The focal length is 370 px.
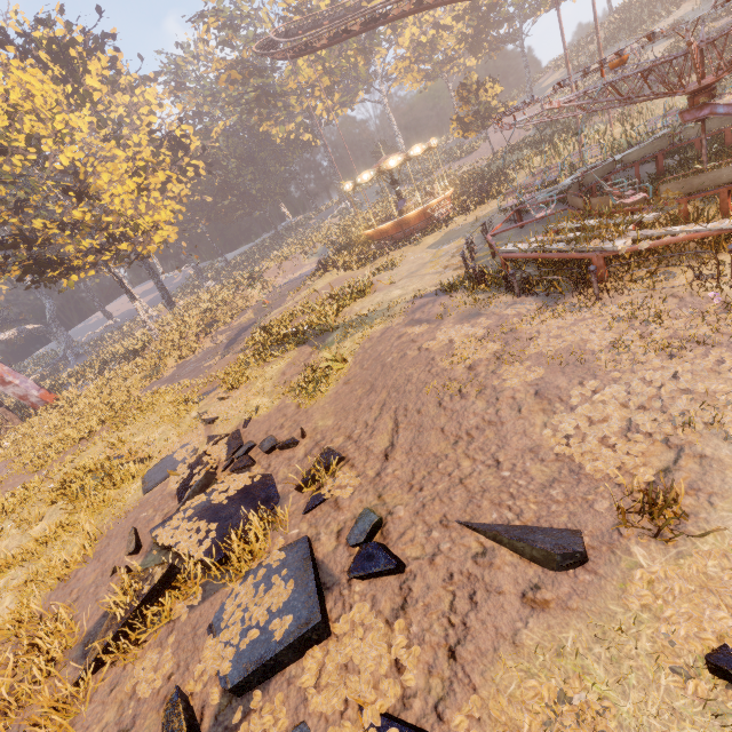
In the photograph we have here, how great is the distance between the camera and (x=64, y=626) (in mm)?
6344

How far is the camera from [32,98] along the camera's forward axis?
75.0 feet

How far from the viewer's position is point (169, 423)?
42.2 feet

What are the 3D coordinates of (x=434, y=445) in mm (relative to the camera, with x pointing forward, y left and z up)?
(6387, -1188, -1387)

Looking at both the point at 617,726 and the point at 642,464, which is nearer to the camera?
the point at 617,726

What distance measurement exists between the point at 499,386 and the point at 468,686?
4314 mm

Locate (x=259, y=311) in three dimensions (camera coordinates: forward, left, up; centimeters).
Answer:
(3002, 877, 446)

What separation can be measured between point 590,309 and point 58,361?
80.4 meters

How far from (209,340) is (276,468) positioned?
23.0m

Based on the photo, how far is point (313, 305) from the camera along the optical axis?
1828cm

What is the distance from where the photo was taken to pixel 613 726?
280 centimetres

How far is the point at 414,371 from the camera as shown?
27.3 feet

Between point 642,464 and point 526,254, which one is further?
point 526,254

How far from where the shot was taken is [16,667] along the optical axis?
5.93 metres

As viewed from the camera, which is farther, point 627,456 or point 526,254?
point 526,254

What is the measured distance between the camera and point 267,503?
6977mm

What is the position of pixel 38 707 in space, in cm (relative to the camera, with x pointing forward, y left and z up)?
(528, 472, -492)

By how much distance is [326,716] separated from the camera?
366 cm

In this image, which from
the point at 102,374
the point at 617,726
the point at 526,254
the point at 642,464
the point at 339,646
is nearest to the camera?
the point at 617,726

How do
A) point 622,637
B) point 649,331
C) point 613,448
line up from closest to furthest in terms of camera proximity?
point 622,637
point 613,448
point 649,331

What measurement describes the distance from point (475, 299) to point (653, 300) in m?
4.09

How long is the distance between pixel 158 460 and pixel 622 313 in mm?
12525

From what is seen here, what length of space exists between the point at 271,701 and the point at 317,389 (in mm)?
6872
